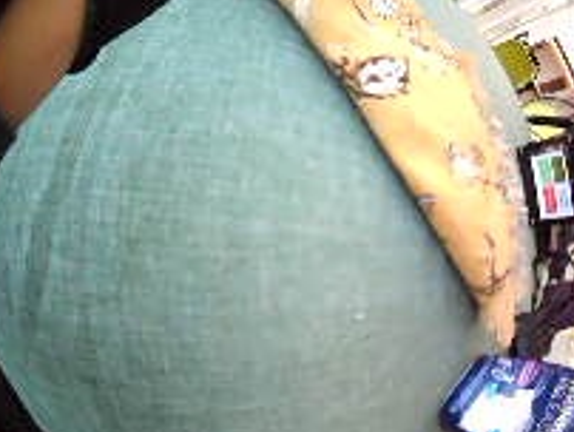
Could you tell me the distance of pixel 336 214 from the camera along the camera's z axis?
11.2cm

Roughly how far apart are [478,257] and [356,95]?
12.2cm

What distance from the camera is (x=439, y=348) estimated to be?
0.123 metres

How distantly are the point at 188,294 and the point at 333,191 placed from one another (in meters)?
0.081

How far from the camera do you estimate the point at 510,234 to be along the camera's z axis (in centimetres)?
10.9

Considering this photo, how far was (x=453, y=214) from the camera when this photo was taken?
0.111 metres

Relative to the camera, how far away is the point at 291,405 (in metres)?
0.092

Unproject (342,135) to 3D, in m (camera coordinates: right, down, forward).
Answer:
(0.029, -0.044, 0.119)

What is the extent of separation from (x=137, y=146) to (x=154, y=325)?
0.076 m

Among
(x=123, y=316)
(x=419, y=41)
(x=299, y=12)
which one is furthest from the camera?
(x=419, y=41)

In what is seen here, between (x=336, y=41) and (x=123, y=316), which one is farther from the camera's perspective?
(x=336, y=41)

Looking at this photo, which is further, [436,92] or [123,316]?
[436,92]

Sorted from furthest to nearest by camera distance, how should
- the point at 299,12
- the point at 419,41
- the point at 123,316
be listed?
the point at 419,41 > the point at 299,12 > the point at 123,316

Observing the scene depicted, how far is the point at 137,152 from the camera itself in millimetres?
87

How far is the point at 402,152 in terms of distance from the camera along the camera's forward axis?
0.373ft

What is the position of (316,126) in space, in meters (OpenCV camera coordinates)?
(0.015, -0.047, 0.115)

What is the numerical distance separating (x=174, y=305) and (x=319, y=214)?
0.250 ft

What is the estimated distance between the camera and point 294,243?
4.09 inches

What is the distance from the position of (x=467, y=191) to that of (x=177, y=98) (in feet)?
0.563

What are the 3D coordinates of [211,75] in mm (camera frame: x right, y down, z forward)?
(-40, -70, 101)

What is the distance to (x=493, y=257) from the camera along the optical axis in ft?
0.347

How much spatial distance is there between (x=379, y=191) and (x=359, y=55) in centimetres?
8.0

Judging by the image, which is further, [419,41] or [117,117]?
[419,41]
